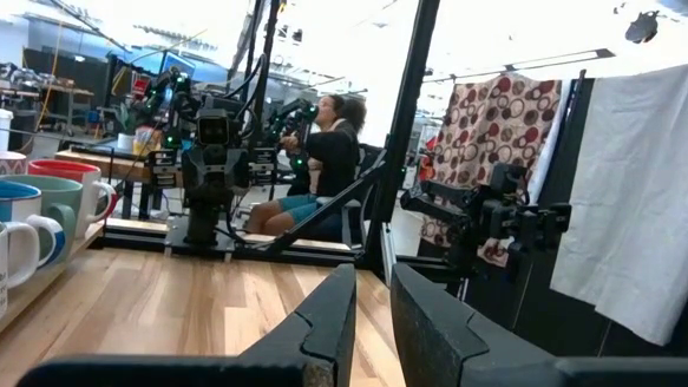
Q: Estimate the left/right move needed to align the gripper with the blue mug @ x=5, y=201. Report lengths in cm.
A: To line the gripper up with the blue mug @ x=5, y=201, it needs to move 33.5 centimeters left.
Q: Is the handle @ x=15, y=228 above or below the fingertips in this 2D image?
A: In the 2D image, the handle @ x=15, y=228 is above the fingertips.
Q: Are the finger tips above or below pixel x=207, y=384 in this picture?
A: The finger tips appear above pixel x=207, y=384 in the picture.
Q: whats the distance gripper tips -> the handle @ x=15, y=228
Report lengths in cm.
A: From the fingertips, the distance to the handle @ x=15, y=228 comes to 40.8 centimeters.
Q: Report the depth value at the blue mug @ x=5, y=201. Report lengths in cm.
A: The depth of the blue mug @ x=5, y=201 is 36.4 centimeters.
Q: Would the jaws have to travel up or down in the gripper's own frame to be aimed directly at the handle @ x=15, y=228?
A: To aim directly at the handle @ x=15, y=228, the end effector must shift, in its own frame, down.
